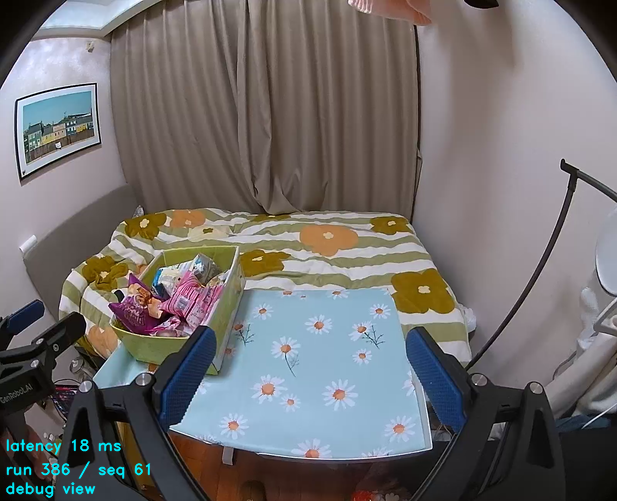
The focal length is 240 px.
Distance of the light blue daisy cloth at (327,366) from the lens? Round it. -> 44 centimeters
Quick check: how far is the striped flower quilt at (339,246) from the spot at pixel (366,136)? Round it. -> 80 centimeters
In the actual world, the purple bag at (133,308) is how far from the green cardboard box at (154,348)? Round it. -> 9 centimeters
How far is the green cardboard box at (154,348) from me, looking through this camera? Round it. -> 39 centimeters
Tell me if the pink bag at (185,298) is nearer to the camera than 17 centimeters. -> No
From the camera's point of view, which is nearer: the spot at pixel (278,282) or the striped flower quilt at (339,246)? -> The spot at pixel (278,282)
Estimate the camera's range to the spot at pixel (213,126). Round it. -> 133 centimeters
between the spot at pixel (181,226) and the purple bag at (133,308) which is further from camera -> The spot at pixel (181,226)
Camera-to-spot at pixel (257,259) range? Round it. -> 106 centimeters
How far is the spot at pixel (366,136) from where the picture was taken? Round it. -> 134 centimeters
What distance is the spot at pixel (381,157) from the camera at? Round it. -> 141 centimeters
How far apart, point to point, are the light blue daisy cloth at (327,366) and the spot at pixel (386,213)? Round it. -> 125 centimeters
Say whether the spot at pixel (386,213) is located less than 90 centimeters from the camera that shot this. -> No
